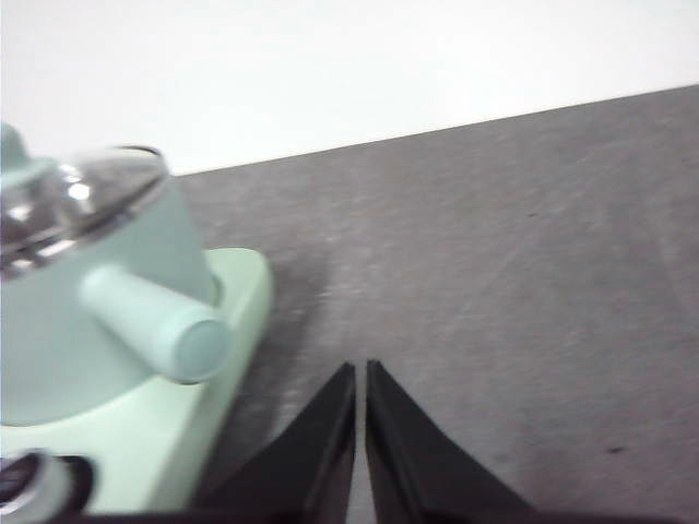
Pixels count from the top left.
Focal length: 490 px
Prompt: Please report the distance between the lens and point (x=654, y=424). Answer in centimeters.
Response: approximately 23.9 centimeters

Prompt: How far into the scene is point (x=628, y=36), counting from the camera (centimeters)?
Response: approximately 60.1 centimeters

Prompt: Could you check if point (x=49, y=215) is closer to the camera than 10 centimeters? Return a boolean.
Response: false

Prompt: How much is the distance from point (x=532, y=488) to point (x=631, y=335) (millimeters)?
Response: approximately 121 millimeters

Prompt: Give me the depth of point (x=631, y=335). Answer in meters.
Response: approximately 0.291 meters

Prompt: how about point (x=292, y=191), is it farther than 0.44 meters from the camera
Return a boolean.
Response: true

